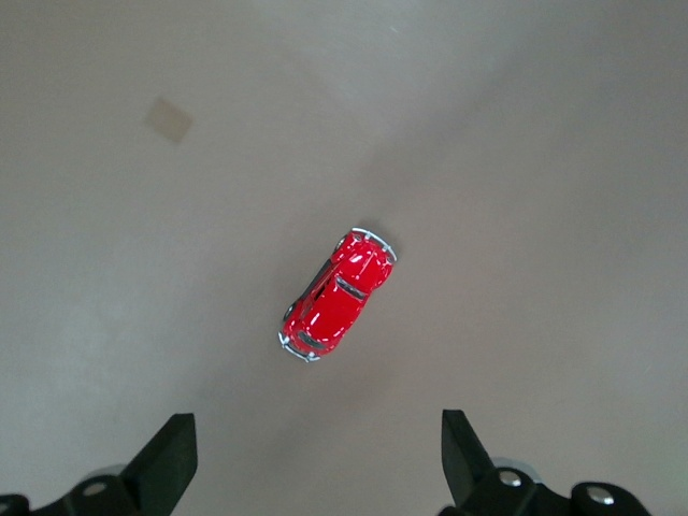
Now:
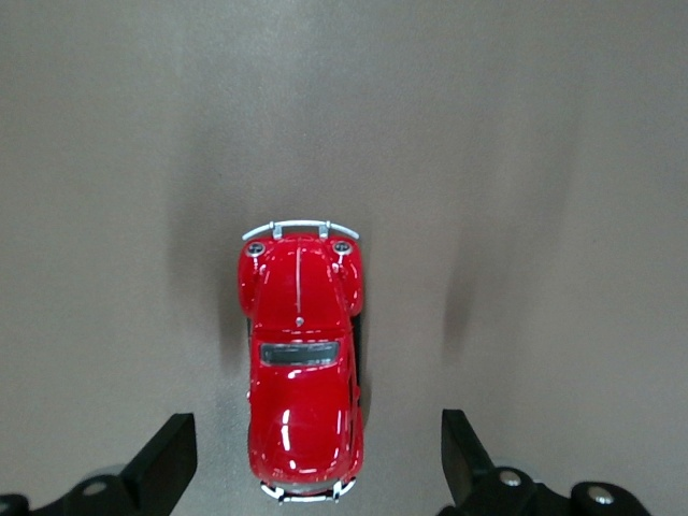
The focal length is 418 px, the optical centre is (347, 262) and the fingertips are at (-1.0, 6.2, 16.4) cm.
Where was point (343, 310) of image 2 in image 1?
[374, 285]
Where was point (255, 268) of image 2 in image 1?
[353, 246]
